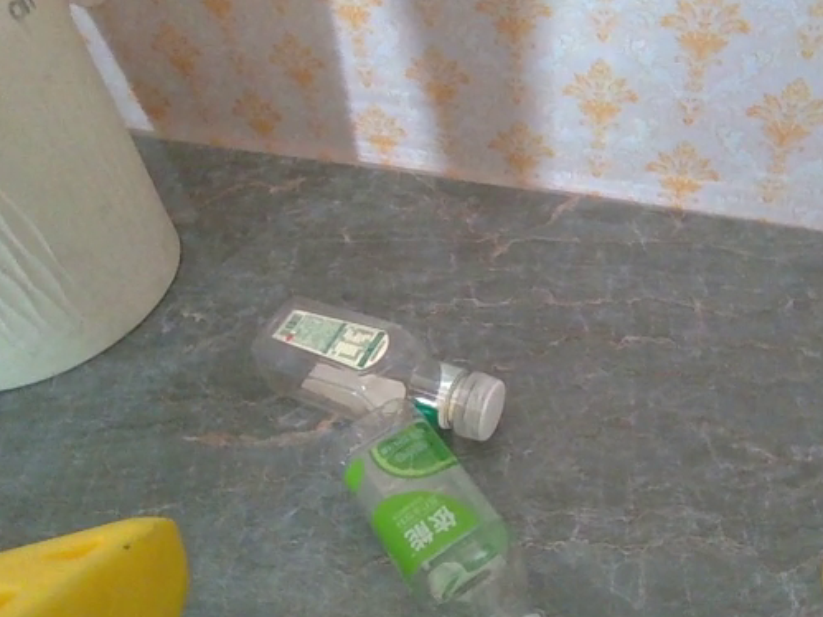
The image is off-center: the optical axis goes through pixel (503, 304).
> Determine the 3D coordinates of the label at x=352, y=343 in the camera frame, defined as x right, y up, z backward, and express them in m.
[-0.095, -0.025, -0.405]
